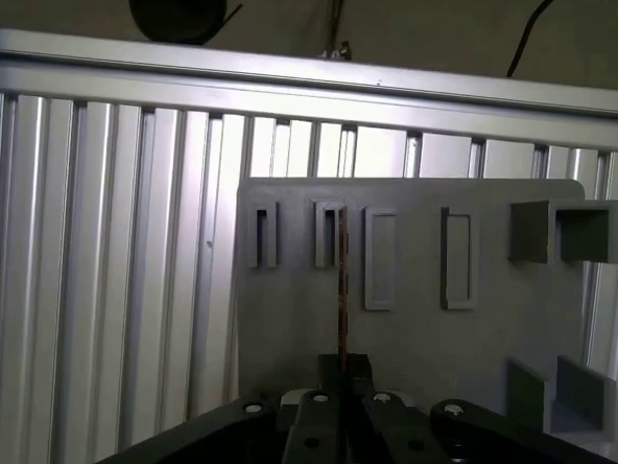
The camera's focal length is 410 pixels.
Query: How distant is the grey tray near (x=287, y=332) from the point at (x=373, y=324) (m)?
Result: 0.050
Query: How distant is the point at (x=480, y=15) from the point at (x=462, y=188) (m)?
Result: 1.060
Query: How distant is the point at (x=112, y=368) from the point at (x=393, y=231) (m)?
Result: 0.185
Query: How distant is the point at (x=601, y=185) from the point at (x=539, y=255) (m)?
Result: 0.084
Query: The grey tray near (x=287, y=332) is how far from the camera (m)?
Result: 0.239
